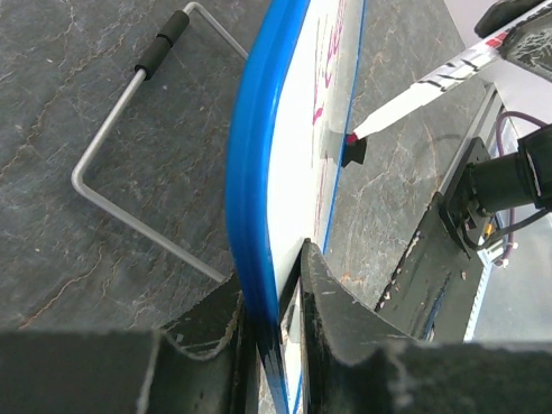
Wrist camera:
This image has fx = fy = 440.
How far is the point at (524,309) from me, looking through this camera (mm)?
Somewhere near 574 mm.
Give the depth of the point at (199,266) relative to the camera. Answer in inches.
About 9 in from the camera.
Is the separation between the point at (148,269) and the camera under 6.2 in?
No.
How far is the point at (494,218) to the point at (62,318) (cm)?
Estimated: 53 cm.
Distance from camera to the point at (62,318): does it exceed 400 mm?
No.
